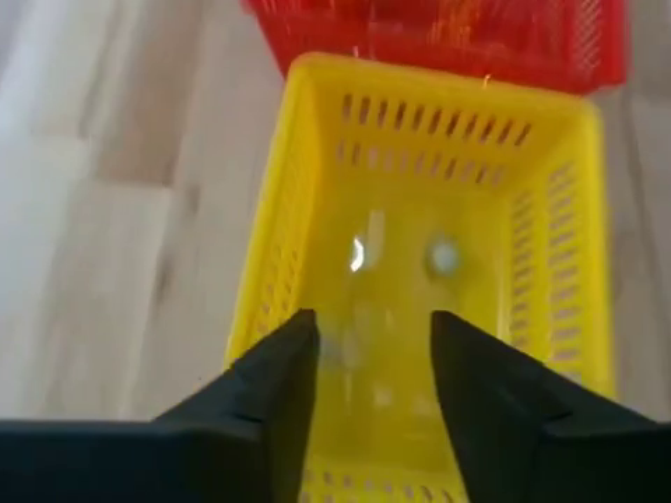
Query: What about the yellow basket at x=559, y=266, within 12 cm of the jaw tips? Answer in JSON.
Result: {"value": true}
